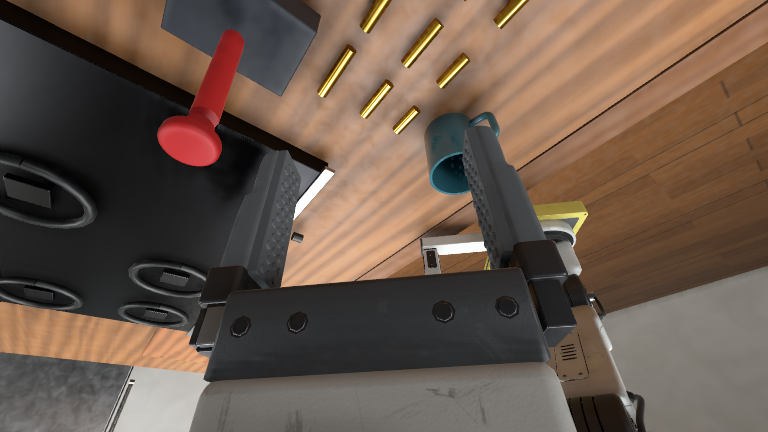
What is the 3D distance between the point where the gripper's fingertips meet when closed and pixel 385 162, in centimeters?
46.0

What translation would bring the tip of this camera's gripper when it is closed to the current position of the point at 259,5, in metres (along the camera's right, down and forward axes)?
(-0.129, -0.197, 0.203)

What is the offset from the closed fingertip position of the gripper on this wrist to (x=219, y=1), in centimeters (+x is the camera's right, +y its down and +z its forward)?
(-16.9, -19.9, 19.9)

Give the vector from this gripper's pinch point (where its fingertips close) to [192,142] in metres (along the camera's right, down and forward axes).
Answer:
(-0.139, -0.029, 0.103)

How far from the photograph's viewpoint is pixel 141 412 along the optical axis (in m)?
3.04

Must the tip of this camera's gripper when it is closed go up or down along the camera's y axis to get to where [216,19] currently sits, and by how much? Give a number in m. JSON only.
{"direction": "up", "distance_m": 0.188}

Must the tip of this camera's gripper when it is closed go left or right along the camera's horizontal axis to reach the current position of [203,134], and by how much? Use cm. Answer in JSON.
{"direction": "left", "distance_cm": 12.8}

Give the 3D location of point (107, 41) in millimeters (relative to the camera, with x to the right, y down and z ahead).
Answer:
(-358, -226, 405)

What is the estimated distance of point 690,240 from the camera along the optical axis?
2.60 metres

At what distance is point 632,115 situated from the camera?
0.51 metres

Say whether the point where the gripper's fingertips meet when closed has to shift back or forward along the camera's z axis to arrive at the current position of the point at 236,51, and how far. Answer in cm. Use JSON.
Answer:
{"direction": "forward", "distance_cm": 18.4}

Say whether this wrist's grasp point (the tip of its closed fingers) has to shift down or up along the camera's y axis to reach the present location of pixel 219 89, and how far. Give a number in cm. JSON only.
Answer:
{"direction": "up", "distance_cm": 8.4}

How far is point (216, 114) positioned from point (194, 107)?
0.02 metres

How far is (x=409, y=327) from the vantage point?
64 millimetres

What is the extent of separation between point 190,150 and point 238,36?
6.41 inches

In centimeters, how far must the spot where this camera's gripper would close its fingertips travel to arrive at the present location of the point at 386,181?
49.5

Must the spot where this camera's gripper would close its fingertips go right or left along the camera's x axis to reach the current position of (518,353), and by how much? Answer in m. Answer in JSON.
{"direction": "right", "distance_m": 0.028}

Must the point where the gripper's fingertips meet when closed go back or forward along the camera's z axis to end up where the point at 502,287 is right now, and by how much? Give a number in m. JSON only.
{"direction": "back", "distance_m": 0.061}

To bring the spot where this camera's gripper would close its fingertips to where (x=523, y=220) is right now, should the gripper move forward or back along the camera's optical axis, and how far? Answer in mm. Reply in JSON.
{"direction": "back", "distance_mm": 40}
